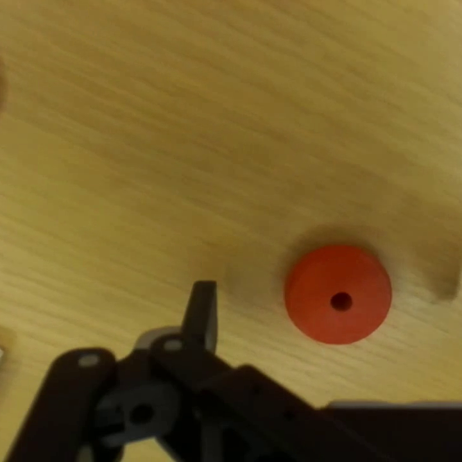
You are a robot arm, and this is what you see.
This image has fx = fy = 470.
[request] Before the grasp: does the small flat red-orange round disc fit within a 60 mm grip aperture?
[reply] Yes
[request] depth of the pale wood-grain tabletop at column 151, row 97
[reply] In this image, the depth of the pale wood-grain tabletop is roughly 144 mm.
